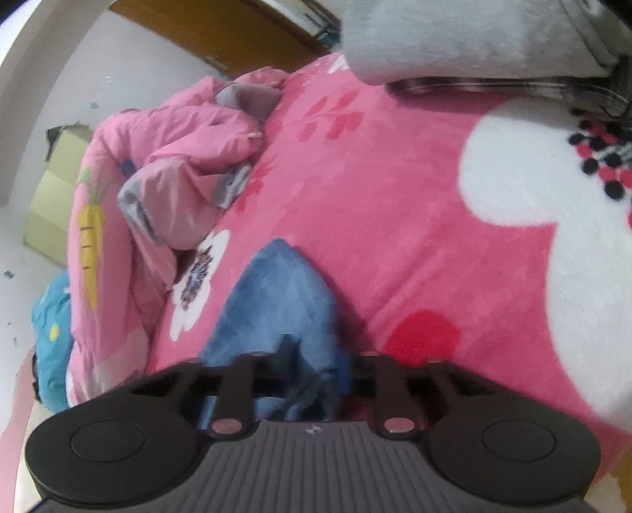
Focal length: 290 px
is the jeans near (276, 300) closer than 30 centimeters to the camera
Yes.

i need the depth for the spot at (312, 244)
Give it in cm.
25.6 centimeters.

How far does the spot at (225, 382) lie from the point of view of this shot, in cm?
7.4 centimeters.

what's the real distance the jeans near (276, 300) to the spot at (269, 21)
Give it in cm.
257.2 centimeters.

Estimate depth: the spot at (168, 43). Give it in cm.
162.2 centimeters.

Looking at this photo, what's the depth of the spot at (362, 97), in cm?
32.8 centimeters.

